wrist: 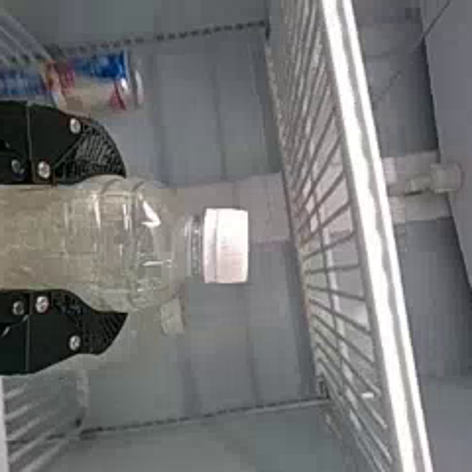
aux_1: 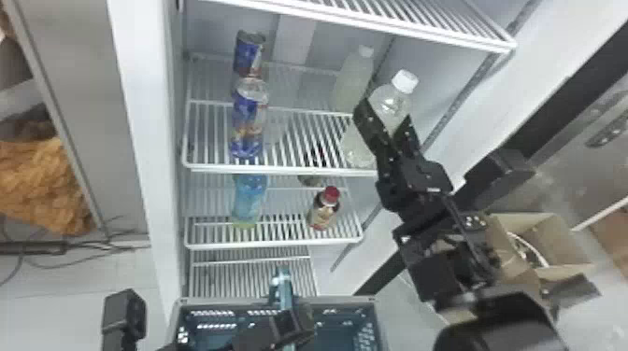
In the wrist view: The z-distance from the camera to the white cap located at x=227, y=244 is 15.9 centimeters.
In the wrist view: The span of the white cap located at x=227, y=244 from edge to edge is 1.7 centimeters.
